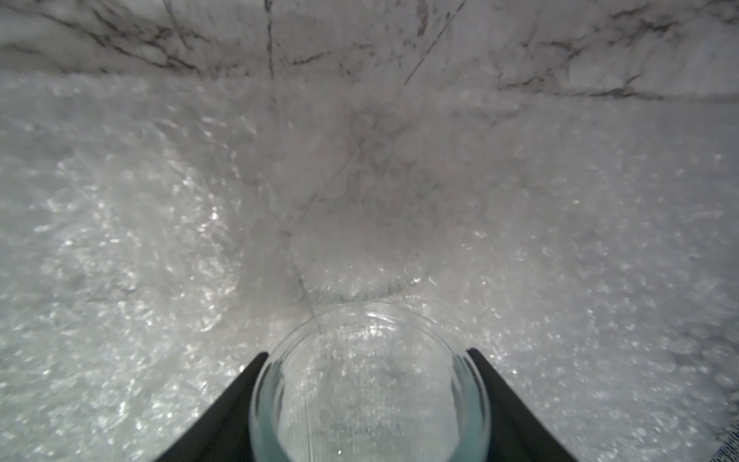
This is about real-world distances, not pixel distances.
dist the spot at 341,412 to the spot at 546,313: 11.5 centimetres
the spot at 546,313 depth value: 13.6 centimetres
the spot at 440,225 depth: 11.1 centimetres
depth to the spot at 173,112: 8.4 centimetres
